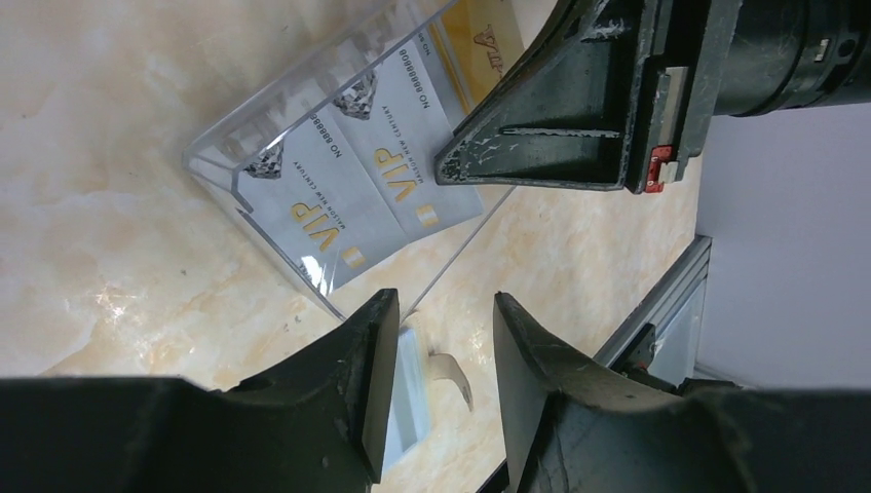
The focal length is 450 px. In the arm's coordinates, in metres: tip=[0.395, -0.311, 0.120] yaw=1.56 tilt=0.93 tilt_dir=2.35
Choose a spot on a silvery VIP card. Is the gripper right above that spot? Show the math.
Silvery VIP card: at (322, 216)
Where the gripper would land: (340, 261)
Error right in the picture ≈ -0.008 m
Error up in the picture ≈ 0.022 m
Picture right, in the arm's axes = (cos(yaw), sin(yaw)) = (cos(1.56), sin(1.56)) = (0.011, 1.000)
Picture up, in the arm's axes = (-sin(yaw), cos(yaw)) = (-1.000, 0.011)
Move = error right × picture right + error up × picture up = -0.008 × (0.011, 1.000) + 0.022 × (-1.000, 0.011) = (-0.022, -0.008) m
Target = tip + move = (0.395, -0.311) + (-0.022, -0.008) = (0.373, -0.319) m
Distance to move = √((-0.022)² + (-0.008)²) = 0.023 m
Lined up (within 0.02 m)? 0.023 ≥ 0.02, so no
